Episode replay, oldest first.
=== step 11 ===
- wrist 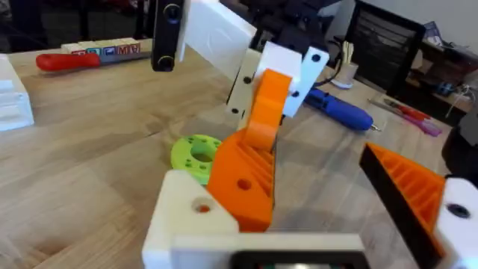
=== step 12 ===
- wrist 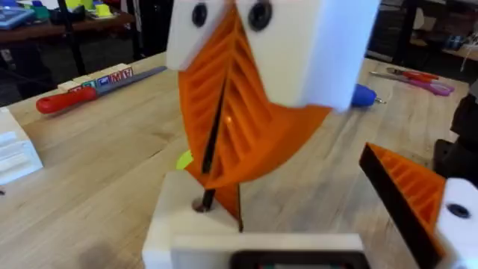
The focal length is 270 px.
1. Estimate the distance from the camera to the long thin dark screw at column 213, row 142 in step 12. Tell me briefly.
That's 14.6 cm.
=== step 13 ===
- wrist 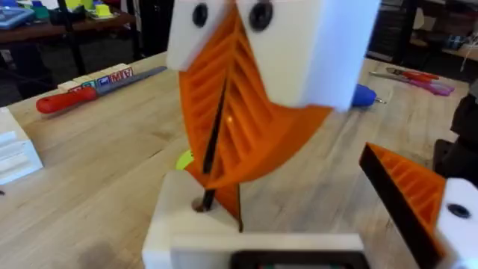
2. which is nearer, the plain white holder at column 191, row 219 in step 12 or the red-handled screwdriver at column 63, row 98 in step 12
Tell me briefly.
The plain white holder, by the look of it.
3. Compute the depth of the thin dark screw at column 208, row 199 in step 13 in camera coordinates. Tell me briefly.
Close to 12.0 cm.
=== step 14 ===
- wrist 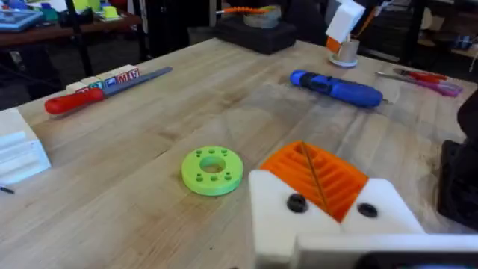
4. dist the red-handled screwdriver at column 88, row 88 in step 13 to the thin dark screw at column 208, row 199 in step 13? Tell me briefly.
Around 51.2 cm, point to point.
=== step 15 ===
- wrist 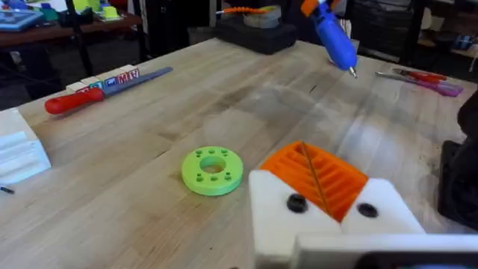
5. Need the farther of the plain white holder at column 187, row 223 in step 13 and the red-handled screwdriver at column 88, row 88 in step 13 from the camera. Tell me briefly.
The red-handled screwdriver is deeper.
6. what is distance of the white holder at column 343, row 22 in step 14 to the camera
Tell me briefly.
About 45.2 cm.
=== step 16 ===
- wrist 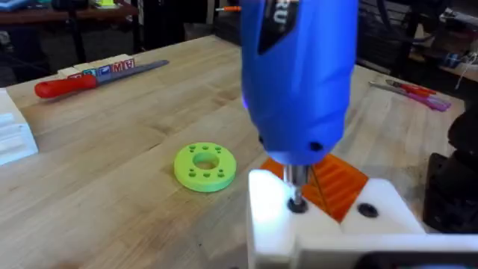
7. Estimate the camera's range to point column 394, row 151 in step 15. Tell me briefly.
Maybe 47.5 cm.
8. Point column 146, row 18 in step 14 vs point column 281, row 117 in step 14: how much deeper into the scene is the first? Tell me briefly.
About 211.0 cm.
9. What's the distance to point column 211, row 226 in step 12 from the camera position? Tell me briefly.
The depth is 12.5 cm.
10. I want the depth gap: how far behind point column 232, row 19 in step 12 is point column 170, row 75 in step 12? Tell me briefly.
Roughly 53.8 cm farther from the camera.
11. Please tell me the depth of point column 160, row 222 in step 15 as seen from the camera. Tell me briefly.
Its depth is about 33.0 cm.
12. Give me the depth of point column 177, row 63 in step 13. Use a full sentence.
The camera is 15.6 cm from point column 177, row 63 in step 13.
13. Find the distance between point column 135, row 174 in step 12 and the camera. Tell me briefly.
38.9 cm from the camera.
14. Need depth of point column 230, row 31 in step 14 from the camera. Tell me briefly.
Approximately 86.9 cm.
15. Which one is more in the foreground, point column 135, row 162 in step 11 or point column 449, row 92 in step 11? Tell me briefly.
Point column 135, row 162 in step 11 is in front.
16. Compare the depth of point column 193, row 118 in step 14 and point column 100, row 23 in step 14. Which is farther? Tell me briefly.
Farther: point column 100, row 23 in step 14
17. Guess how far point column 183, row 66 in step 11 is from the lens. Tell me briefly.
Maybe 63.6 cm.
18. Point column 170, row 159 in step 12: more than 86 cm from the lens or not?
nope
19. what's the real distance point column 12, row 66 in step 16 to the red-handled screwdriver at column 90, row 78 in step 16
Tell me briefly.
Approximately 107.8 cm.
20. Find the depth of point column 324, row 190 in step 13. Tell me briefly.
39.0 cm from the camera.
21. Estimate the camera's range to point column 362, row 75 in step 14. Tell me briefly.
I'd estimate 74.2 cm.
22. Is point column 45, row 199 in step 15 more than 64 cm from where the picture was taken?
nope
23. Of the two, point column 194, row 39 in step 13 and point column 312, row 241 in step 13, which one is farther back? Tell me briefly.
That would be point column 194, row 39 in step 13.
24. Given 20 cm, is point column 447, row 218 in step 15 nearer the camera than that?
nope
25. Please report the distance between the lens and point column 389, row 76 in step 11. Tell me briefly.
Roughly 161.8 cm.
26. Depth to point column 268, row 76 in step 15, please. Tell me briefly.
Maybe 70.1 cm.
